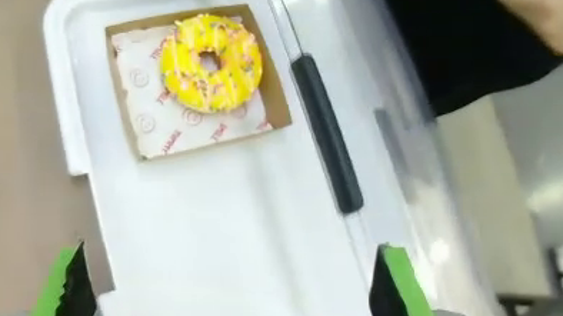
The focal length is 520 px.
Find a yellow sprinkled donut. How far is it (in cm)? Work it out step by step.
Position in the image: (206, 90)
Endpoints: (160, 63), (262, 63)
Apparent span = 262 - 160 = 102 px
True span ~ 9.2 cm
Depth = focal length * true span / apparent span = 520 * 9.2 / 102 = 46.9 cm
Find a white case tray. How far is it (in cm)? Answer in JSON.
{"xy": [237, 312], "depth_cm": 42.0}
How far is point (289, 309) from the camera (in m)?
0.431
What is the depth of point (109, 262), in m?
0.414
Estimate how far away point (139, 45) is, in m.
0.480
